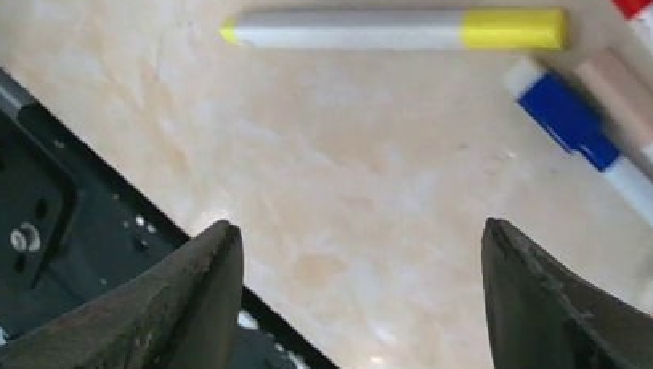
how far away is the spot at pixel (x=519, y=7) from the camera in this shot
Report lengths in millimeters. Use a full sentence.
The spot at pixel (x=519, y=7) appears at a camera distance of 209 millimeters.
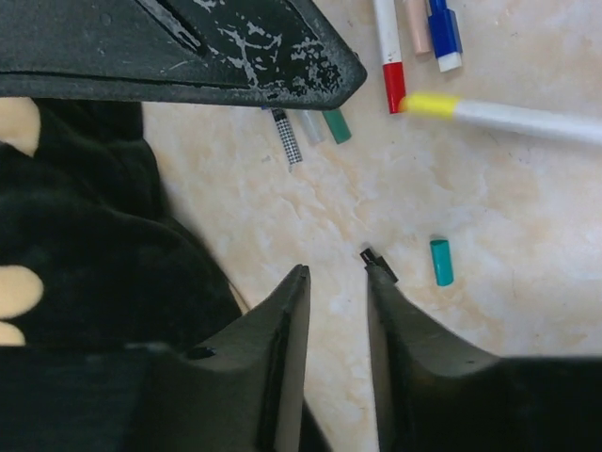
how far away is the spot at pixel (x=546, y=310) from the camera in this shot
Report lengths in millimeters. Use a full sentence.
The spot at pixel (x=546, y=310) appears at a camera distance of 240 millimeters.
